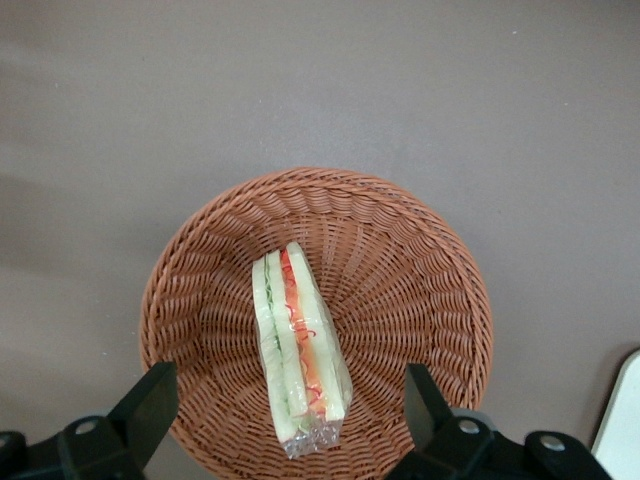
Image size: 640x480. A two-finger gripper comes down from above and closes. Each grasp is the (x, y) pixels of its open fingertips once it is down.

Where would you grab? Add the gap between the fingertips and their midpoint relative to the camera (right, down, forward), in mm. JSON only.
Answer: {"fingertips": [[251, 376], [357, 413]], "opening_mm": 79, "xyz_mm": [-13, 106, 274]}

